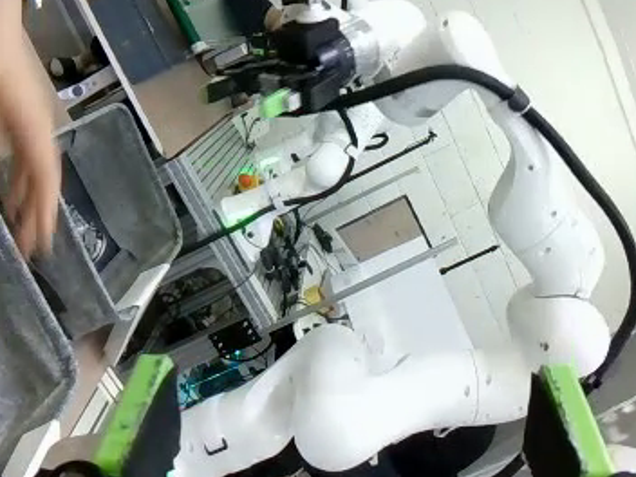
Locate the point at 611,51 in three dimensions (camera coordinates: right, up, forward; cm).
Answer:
(155.1, 97.3, 312.3)

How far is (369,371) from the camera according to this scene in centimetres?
86.2

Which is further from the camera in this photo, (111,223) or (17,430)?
(111,223)

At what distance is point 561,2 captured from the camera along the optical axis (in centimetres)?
310.8

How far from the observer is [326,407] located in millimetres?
814

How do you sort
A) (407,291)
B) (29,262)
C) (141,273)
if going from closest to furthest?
(29,262), (141,273), (407,291)

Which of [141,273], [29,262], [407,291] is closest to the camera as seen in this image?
[29,262]

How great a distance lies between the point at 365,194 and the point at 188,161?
1626 mm

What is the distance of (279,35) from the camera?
731mm

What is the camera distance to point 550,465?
11.8cm

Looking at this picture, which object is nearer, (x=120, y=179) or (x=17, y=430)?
(x=17, y=430)

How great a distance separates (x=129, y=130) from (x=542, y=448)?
846 mm

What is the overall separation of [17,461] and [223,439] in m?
0.435

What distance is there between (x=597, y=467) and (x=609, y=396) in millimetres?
3926

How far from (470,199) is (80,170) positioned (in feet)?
9.184

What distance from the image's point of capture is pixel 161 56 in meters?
1.846

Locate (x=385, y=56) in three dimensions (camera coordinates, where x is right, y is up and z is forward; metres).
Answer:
(0.085, 0.227, 0.798)

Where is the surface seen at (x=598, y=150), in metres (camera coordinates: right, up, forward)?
(1.545, 0.472, 3.359)

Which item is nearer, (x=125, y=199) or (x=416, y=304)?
(x=125, y=199)

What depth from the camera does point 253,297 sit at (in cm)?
196.8

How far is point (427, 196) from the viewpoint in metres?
3.442

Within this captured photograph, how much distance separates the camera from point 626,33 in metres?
2.929

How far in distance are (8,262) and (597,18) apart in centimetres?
329.2
